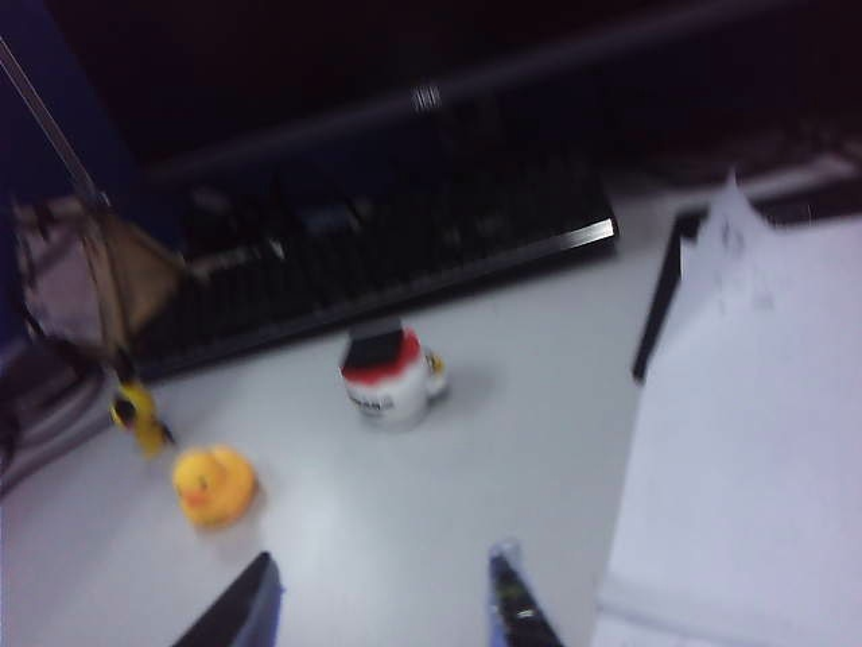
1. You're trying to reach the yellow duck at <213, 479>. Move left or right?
Left.
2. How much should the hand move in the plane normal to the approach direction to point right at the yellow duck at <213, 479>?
125mm left, 182mm down.
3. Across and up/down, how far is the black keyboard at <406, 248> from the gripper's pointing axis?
27mm left, 137mm down.
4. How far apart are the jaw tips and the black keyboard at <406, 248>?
435mm.
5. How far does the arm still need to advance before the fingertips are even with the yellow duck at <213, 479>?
191mm.
